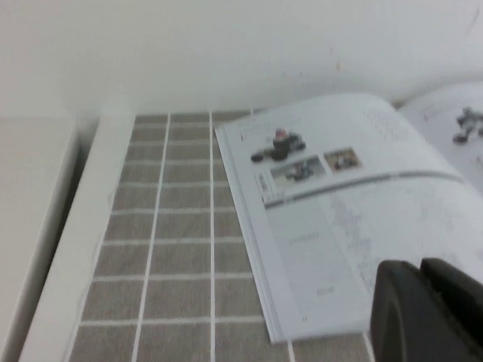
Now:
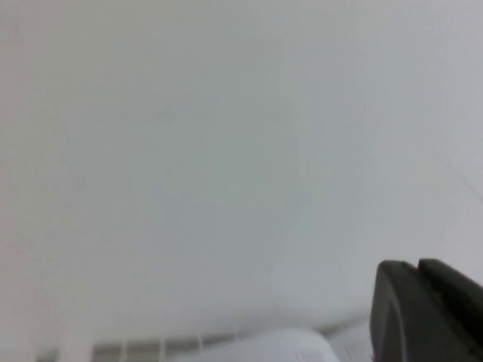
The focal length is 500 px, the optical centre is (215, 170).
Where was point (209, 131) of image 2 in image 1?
out of view
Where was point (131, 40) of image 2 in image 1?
out of view
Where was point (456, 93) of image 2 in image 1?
out of view
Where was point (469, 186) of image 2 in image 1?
out of view
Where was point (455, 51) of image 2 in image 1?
out of view
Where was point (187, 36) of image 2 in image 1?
out of view
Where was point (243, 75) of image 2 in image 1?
out of view
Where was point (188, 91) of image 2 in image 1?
out of view
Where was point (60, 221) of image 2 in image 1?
out of view
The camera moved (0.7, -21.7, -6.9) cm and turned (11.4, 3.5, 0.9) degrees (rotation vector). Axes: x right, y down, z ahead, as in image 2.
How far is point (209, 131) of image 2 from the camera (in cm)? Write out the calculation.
In image 1: out of view, so can't triangulate
Depth ≈ 49.7 cm
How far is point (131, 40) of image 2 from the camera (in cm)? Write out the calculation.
In image 1: out of view, so can't triangulate
Depth ≈ 45.2 cm
